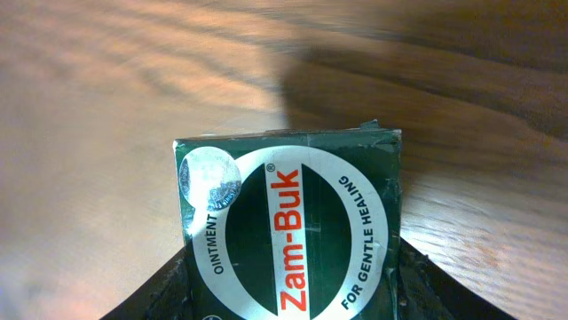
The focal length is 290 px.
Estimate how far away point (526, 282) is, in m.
0.107
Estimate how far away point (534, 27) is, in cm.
9.1
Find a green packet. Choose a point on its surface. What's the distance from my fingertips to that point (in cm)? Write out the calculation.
Where the fingertips would meet: at (280, 264), depth ≈ 9.5 cm
Green packet: at (290, 192), depth ≈ 7.7 cm
Ahead = object depth - fingertip depth = 7.7 - 9.5 = -1.8 cm
Right of the fingertips ≈ 0.3 cm
Down from the fingertips ≈ -2.6 cm
Distance = √(ahead² + right² + down²) = √((-1.8)² + 0.3² + (-2.6)²) = 3.2 cm
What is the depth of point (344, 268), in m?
0.078
